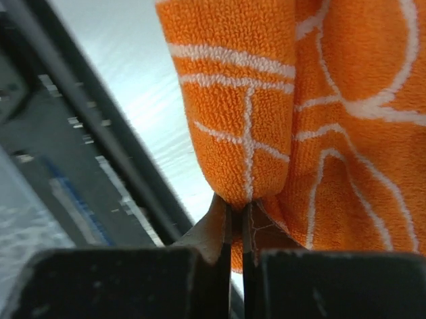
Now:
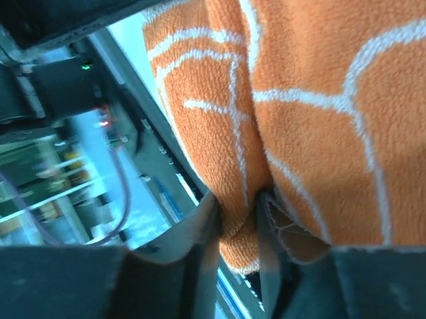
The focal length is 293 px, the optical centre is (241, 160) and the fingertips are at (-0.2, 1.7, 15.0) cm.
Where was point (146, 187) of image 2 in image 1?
[15, 168]
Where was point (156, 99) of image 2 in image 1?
[85, 49]
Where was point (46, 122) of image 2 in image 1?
out of view
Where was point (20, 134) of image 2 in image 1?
out of view
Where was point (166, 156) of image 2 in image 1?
[81, 132]
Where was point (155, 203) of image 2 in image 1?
[27, 191]
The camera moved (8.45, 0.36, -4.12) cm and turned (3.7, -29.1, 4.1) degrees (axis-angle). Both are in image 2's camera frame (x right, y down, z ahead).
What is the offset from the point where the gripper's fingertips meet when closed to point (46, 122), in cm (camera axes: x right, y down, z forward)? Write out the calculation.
In image 1: out of view, so can't triangulate
Depth ≈ 31.0 cm
Right of the camera ≈ -20.8 cm
Down from the camera ≈ -4.1 cm
From the fingertips = (right, down, depth) - fingertips = (-20.8, -4.1, 31.0) - (-0.2, 1.7, 15.0) = (-20.6, -5.8, 16.0) cm
Between the fingers? no
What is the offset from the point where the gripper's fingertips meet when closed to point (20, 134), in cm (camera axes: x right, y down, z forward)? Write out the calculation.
In image 1: out of view, so can't triangulate
Depth ≈ 29.3 cm
Right of the camera ≈ -22.3 cm
Down from the camera ≈ -2.6 cm
From the fingertips = (right, down, depth) - fingertips = (-22.3, -2.6, 29.3) - (-0.2, 1.7, 15.0) = (-22.1, -4.3, 14.3) cm
Between the fingers? no
